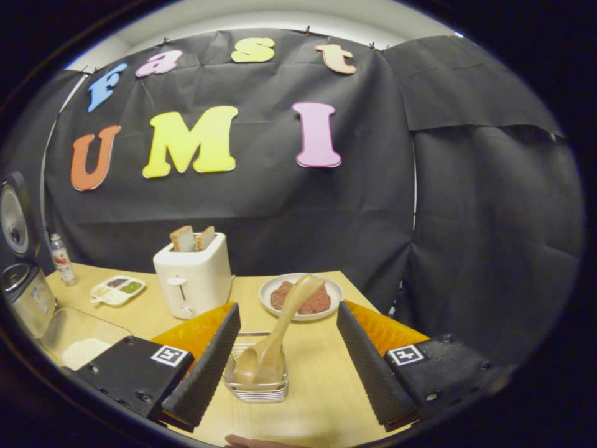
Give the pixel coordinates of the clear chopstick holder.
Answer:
(257, 388)

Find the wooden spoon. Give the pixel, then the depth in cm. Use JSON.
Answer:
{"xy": [279, 333], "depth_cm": 20.1}

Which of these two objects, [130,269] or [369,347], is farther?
[130,269]

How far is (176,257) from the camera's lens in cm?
30.9

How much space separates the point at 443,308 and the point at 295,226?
0.71 metres

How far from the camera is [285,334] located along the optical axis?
0.31m

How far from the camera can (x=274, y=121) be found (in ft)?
2.02

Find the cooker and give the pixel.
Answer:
[27,302]

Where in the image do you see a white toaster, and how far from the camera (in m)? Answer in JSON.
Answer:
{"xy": [194, 277], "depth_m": 0.312}

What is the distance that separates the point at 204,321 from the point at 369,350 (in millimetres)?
101

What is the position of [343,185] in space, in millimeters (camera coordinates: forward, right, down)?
(686, 162, -155)

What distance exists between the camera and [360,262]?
746mm

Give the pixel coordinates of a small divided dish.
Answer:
[117,289]

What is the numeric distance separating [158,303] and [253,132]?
26.12 inches

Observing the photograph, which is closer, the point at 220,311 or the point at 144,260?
the point at 220,311

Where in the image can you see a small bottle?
(61, 257)

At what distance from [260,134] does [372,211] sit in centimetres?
51.8

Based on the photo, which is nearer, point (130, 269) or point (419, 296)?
point (130, 269)

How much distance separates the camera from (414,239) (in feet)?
2.46

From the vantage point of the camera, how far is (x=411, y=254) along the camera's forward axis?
0.76 m

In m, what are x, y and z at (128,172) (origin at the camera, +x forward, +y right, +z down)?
(0.509, -0.622, -0.226)

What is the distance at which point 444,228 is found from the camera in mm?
612

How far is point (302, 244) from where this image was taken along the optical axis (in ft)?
2.26
